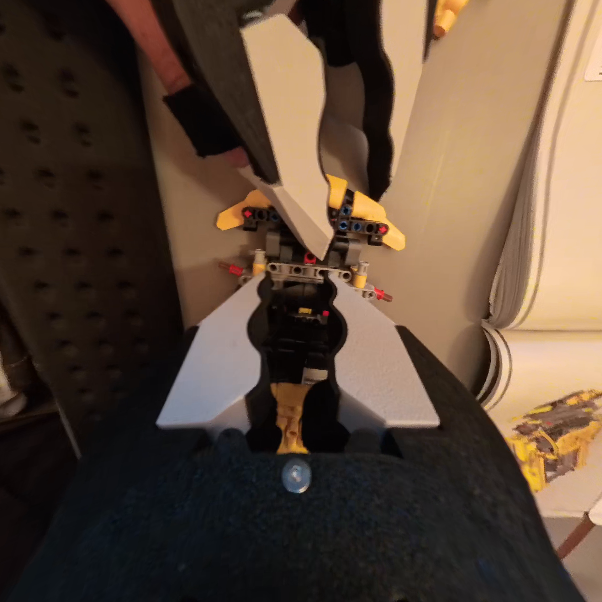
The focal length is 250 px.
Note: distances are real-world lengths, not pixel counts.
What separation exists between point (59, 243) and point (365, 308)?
0.181m

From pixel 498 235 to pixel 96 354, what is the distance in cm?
29.5

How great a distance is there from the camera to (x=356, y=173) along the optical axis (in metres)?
0.159

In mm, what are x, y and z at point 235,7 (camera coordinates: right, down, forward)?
(-15, -68, 59)

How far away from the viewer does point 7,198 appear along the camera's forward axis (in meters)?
0.138

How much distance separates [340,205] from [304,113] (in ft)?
0.197

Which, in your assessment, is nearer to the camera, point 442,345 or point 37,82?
point 37,82

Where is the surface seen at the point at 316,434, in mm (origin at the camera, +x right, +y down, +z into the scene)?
(9, 78, 148)

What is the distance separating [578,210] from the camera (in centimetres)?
15.0

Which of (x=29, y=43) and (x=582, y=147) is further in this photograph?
(x=582, y=147)

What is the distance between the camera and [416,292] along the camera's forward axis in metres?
0.191

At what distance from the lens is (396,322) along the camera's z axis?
200 millimetres

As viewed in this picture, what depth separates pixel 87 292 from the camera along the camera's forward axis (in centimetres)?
16.4

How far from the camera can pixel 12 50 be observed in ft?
0.382

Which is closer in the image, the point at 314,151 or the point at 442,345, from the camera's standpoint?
the point at 314,151

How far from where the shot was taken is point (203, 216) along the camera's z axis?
0.169m

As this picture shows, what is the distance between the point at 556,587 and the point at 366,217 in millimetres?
150

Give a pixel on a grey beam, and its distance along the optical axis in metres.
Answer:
[306,270], 0.156 metres
